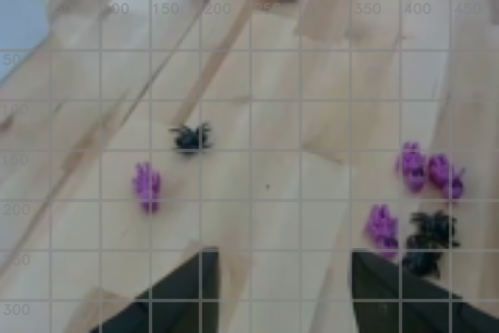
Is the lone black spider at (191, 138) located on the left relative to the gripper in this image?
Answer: Yes.
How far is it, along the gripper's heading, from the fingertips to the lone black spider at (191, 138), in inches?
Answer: 7.8 in.
